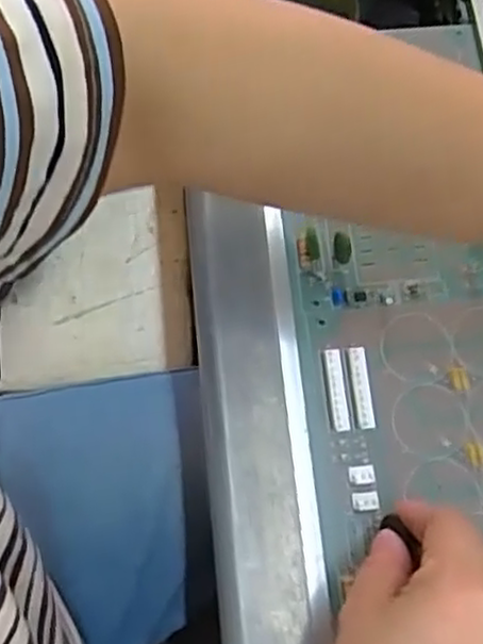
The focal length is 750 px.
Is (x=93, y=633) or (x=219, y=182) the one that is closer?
(x=219, y=182)

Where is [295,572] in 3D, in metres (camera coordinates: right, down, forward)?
(0.023, 0.109, 0.340)

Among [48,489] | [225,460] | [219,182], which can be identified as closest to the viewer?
[219,182]

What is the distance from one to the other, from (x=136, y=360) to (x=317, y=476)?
0.907ft

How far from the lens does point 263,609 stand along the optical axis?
1.103ft

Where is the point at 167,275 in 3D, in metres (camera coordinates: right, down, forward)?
(-0.062, -0.039, 0.622)

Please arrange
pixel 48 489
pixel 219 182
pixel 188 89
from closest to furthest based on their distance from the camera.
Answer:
pixel 188 89, pixel 219 182, pixel 48 489

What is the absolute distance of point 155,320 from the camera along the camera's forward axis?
0.611 m

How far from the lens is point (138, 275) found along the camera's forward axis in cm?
62.0

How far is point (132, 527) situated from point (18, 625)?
18.6cm

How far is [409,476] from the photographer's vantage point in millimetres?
365

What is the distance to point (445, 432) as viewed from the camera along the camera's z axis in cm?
37.1

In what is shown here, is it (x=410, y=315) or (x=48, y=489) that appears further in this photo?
(x=48, y=489)

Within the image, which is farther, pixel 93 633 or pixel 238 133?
pixel 93 633

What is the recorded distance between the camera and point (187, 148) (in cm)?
26.8

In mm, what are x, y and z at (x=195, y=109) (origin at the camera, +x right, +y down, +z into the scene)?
(-16, -73, 255)

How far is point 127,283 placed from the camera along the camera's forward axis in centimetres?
61.6

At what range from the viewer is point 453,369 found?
381 millimetres

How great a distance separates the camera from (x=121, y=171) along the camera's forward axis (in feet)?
0.909

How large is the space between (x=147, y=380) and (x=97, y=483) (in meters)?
0.085

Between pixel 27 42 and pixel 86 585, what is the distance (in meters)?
0.375

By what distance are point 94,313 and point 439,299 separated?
0.308 metres

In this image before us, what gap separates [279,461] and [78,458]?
0.661 ft
